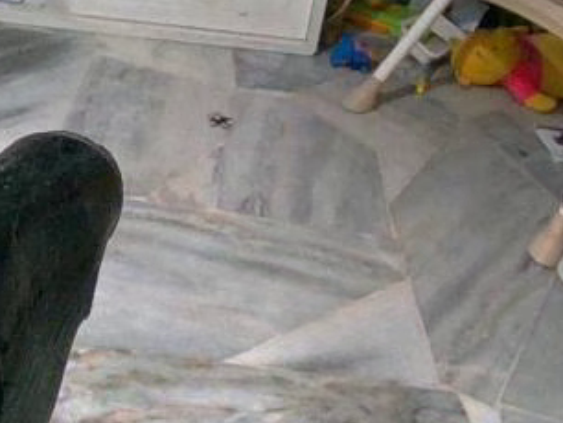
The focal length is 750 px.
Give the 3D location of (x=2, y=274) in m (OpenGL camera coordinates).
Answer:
(-0.025, -0.006, -0.069)

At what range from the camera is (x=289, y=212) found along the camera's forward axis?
122.7cm

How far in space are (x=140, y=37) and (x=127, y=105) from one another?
26.0 cm

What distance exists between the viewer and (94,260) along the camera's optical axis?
97mm

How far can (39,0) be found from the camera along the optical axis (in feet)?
5.190

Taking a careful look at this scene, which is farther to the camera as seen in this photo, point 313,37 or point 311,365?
point 313,37

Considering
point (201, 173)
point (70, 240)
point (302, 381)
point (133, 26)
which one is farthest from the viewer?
point (133, 26)

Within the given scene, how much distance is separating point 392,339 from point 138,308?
0.352m

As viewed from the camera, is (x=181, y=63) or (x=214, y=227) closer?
(x=214, y=227)

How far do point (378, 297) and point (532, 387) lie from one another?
0.241 m

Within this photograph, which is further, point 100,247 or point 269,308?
point 269,308

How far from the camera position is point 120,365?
959 mm

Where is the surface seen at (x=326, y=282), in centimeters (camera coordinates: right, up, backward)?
(6.6, -10.3, -112.6)

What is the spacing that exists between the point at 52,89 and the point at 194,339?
62.4 centimetres

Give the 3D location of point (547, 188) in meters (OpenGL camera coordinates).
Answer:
(0.496, 0.044, -1.402)

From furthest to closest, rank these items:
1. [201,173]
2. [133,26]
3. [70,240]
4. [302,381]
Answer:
[133,26] > [201,173] > [302,381] > [70,240]

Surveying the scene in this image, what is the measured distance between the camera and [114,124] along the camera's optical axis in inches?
52.42

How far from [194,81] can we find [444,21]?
62.0cm

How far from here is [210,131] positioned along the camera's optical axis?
1363mm

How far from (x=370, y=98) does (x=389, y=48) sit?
0.229m

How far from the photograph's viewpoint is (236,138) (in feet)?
4.453

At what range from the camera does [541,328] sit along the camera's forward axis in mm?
1130

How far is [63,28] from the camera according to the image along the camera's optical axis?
155.2cm
